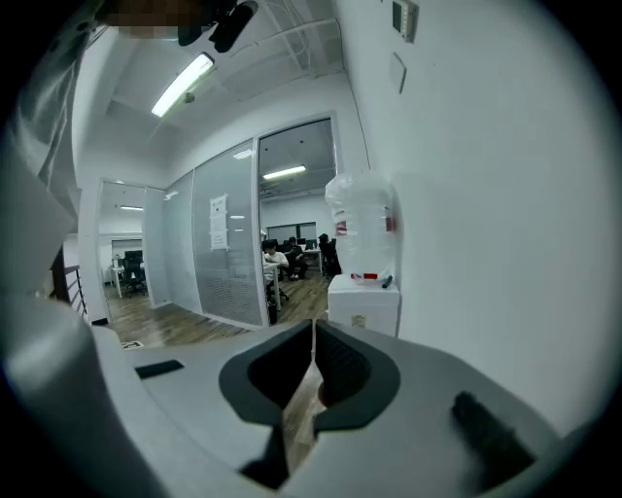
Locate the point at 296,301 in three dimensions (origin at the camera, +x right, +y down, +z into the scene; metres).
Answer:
(-0.318, 0.959, 2.539)

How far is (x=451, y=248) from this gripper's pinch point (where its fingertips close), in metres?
0.270

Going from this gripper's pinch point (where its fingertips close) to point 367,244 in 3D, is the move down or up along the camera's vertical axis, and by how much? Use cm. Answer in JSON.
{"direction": "up", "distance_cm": 6.4}

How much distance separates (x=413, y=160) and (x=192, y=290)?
2.892m

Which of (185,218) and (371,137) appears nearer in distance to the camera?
(371,137)

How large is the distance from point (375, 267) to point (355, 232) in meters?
0.157

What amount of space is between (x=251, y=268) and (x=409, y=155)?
5.410 feet

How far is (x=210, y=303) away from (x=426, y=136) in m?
2.602

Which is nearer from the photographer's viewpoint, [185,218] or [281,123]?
[281,123]

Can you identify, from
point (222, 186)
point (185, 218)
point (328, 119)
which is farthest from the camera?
point (185, 218)

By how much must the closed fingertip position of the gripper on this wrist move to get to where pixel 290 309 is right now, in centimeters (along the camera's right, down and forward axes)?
(-37.9, 92.6, 208.9)

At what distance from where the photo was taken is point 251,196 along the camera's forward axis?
4.975 ft

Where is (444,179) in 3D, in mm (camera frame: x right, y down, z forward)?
(230, -121, 197)

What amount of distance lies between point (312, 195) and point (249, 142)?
263.6cm

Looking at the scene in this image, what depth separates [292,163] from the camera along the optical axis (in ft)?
10.403

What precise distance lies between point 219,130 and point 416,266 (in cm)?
282.1

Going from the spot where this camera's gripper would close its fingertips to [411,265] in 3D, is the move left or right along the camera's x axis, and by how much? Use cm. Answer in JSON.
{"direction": "right", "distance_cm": 30.3}

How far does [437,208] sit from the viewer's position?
23.8 cm

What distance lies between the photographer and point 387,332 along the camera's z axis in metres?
0.502

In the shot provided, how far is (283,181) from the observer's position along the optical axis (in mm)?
3940

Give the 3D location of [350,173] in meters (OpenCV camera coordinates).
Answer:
(0.140, -0.290, 0.535)

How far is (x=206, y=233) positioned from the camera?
1739 mm

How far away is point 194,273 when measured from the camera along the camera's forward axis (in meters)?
1.873

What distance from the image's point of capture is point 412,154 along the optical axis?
0.302 metres

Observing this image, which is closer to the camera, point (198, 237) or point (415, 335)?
point (415, 335)

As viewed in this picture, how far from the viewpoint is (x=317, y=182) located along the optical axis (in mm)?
3817

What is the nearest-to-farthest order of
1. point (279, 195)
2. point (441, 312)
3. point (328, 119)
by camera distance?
point (441, 312) → point (328, 119) → point (279, 195)
